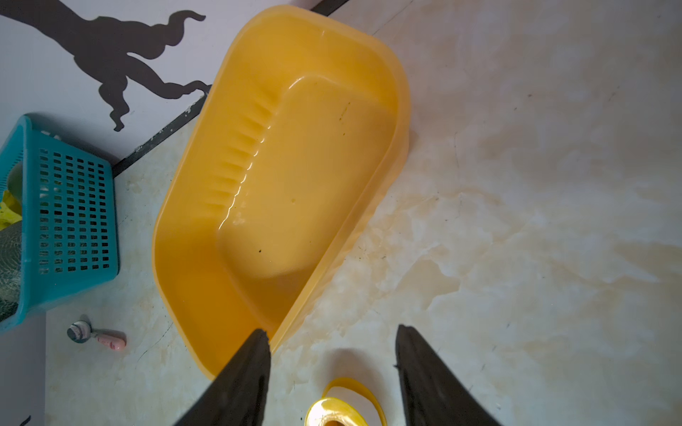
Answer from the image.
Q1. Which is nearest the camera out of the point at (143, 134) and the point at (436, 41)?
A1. the point at (436, 41)

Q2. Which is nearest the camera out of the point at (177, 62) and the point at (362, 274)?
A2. the point at (362, 274)

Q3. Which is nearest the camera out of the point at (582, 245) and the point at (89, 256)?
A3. the point at (582, 245)

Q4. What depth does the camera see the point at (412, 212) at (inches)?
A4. ~7.2 inches

